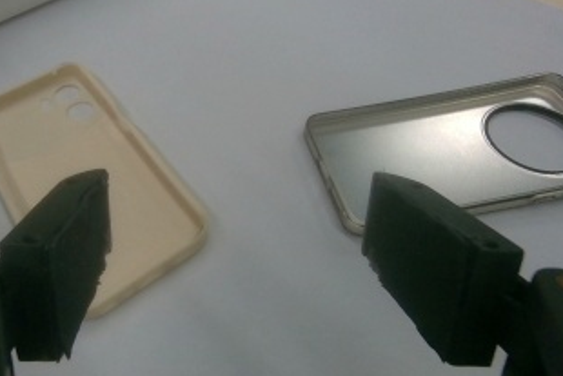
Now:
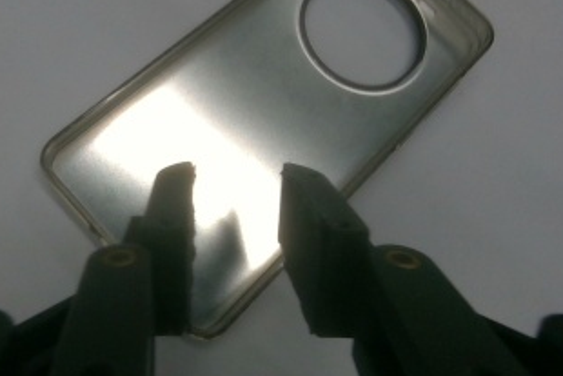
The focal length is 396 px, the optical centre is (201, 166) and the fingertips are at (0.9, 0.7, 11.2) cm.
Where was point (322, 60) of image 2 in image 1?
[498, 147]
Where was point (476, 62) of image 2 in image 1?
out of view
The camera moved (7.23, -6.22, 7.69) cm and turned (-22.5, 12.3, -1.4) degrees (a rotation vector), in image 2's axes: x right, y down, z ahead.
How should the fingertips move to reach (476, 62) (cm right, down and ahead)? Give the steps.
In image 1: out of view, so can't triangulate
Depth by eye ≈ 15.8 cm
Right of the camera = (x - centre x) · depth / focal length = (476 - 201) · 15.8 / 396 = 11.0 cm
Down from the camera = (y - centre y) · depth / focal length = (62 - 166) · 15.8 / 396 = -4.1 cm
Offset = (right, down, depth) - fingertips = (11.0, -4.1, 15.8) - (0.9, 0.7, 11.2) = (10.1, -4.8, 4.6) cm
Would the fingertips close on that exact spot? no
